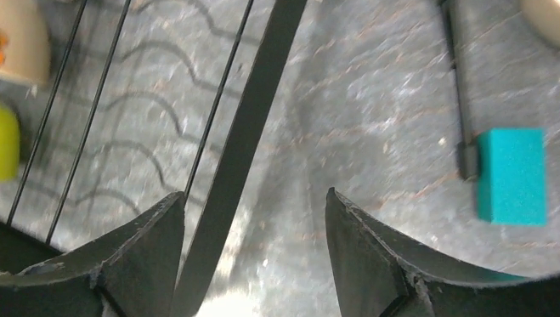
* **the point at [192, 232] depth:** 24 centimeters.
* **the point at [194, 84] depth from viewpoint:** 25 centimeters.
* **the point at [412, 249] depth (from camera):** 9 centimeters.
* **the point at [483, 252] depth value:** 22 centimeters.
